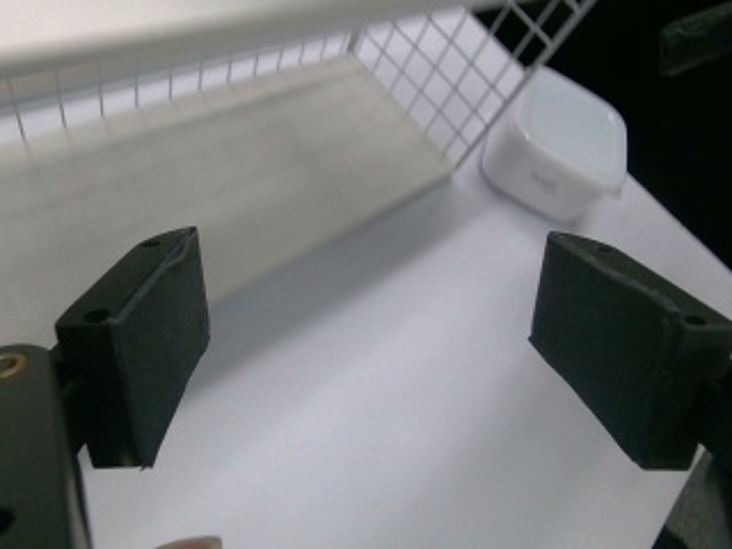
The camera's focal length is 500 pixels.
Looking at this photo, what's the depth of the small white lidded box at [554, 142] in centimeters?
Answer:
42.1
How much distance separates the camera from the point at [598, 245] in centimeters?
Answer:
9.9
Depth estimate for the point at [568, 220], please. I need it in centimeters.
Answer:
48.0
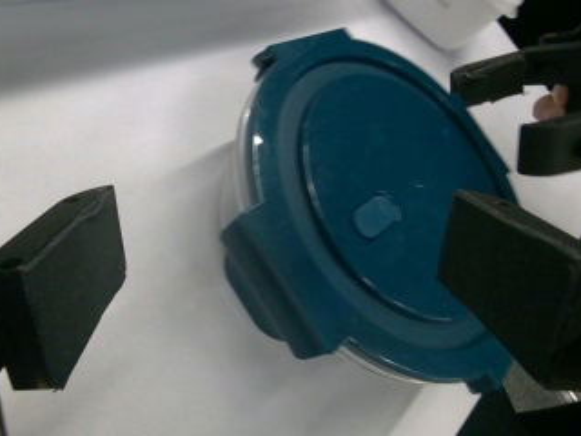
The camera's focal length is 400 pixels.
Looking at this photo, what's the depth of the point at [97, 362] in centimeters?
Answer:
14.1
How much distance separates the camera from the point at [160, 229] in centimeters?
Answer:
17.3
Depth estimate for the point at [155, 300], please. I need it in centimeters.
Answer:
16.0
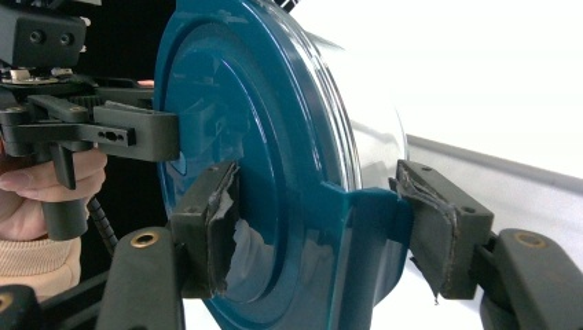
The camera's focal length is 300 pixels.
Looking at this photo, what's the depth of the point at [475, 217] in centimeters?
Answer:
6.4
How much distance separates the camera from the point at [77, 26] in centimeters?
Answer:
19.1
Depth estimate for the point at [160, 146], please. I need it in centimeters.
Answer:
14.4
